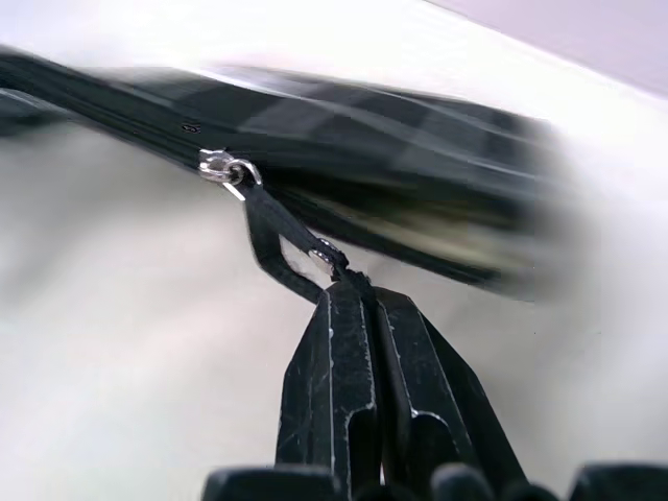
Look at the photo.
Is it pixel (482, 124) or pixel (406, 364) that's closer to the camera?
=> pixel (406, 364)
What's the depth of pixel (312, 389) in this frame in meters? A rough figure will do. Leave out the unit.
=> 0.06
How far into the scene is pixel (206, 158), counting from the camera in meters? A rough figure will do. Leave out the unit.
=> 0.11
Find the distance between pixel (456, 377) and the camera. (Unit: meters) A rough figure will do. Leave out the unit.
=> 0.06
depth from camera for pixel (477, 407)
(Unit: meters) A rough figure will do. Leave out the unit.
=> 0.06
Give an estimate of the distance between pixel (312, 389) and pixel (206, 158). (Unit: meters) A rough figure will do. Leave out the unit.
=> 0.08
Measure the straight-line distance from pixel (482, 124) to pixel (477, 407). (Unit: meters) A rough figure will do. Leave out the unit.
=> 0.15
